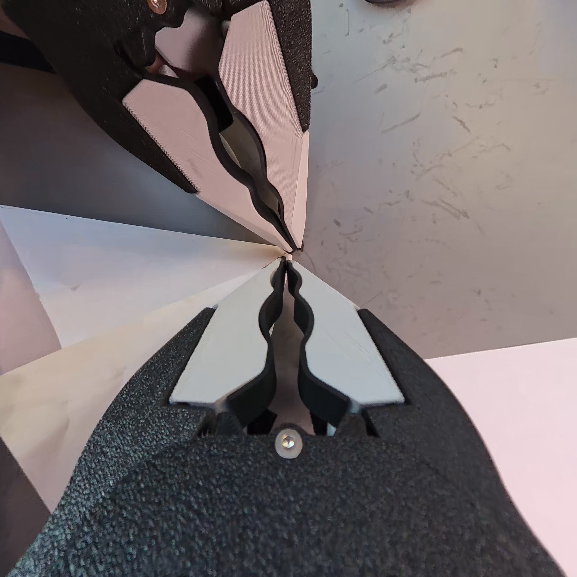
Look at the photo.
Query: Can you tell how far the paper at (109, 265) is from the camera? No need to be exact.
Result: 16 centimetres.
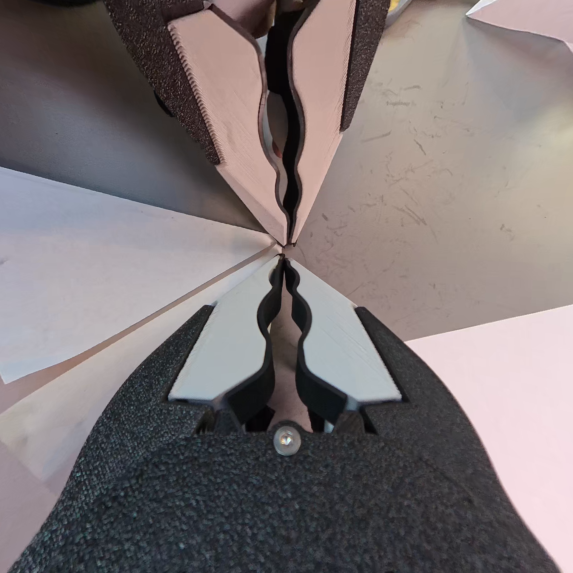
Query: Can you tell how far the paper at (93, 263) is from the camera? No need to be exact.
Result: 13 centimetres.
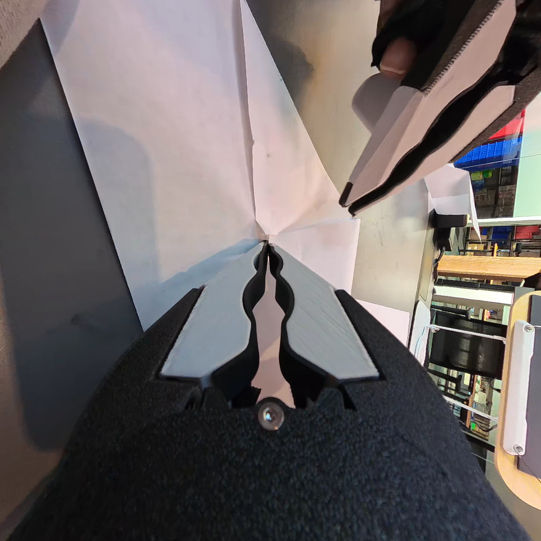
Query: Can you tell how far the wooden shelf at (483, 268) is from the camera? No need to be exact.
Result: 207 centimetres.
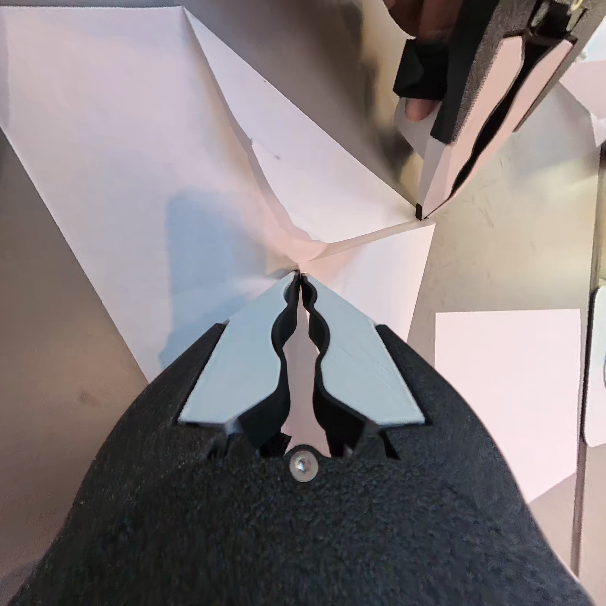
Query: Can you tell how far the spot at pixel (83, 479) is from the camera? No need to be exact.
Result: 11 centimetres.
